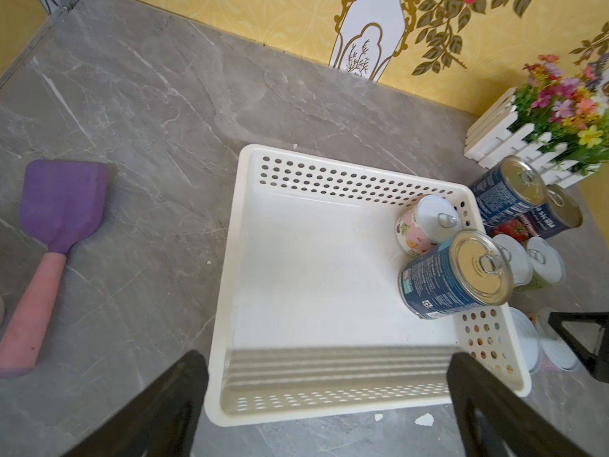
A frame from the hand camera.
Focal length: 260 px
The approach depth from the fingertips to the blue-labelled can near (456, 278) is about 163 millimeters.
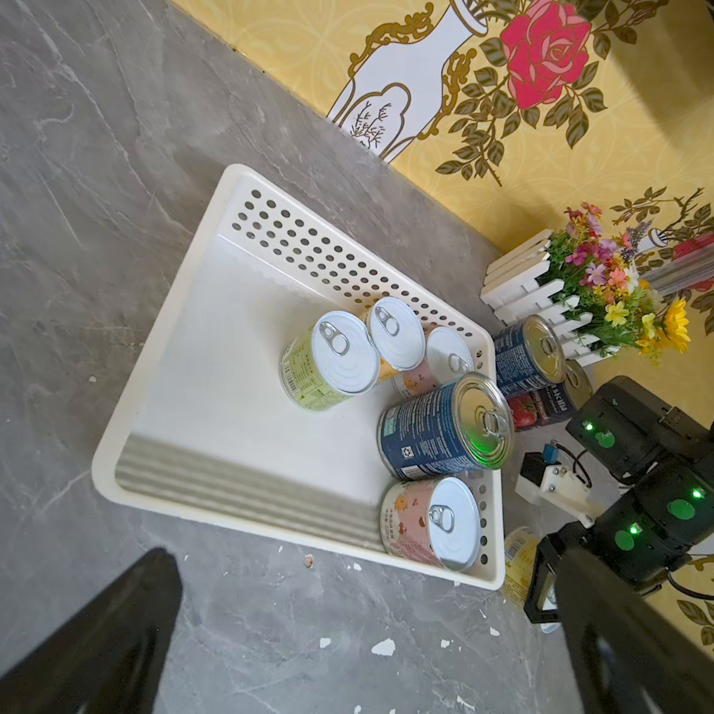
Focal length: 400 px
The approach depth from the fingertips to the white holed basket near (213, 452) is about 191 millimeters.
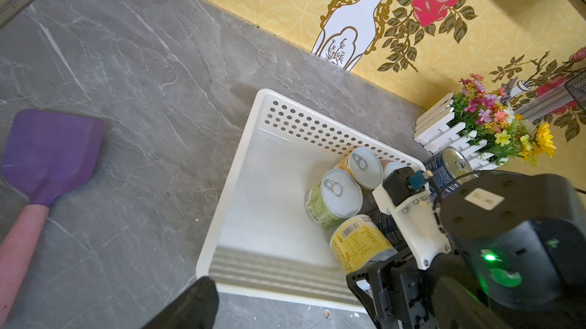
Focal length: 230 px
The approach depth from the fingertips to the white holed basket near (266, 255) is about 170 millimeters.
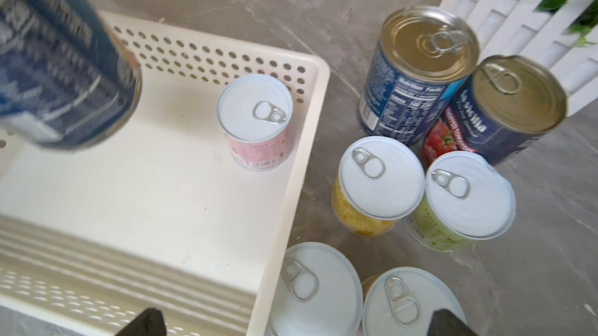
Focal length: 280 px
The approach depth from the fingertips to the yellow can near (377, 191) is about 147 millimeters.
